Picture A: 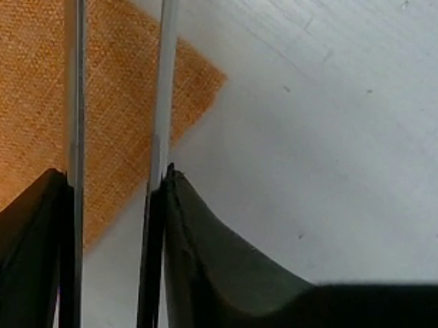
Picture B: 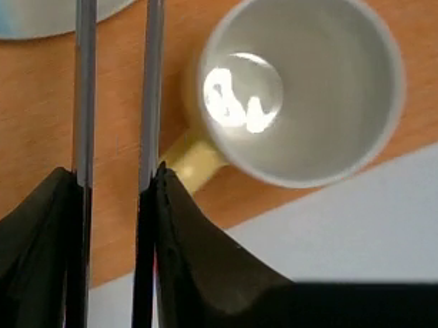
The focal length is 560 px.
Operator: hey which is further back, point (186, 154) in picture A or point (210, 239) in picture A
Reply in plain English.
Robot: It's point (186, 154) in picture A.
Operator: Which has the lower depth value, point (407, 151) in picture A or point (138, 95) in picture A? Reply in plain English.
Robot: Point (138, 95) in picture A is closer to the camera.
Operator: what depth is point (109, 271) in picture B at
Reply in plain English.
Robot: Looks like 31.1 cm.
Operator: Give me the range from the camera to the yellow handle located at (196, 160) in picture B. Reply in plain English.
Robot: Maybe 22.7 cm.
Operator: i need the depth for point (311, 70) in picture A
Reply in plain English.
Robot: Estimated at 23.8 cm.
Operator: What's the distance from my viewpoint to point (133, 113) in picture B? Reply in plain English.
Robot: Estimated at 30.8 cm.
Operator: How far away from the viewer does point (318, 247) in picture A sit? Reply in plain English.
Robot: The camera is 26.8 cm from point (318, 247) in picture A.
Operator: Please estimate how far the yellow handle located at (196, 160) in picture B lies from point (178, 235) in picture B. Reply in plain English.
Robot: About 12.9 cm.
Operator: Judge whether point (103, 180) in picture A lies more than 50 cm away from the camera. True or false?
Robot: False
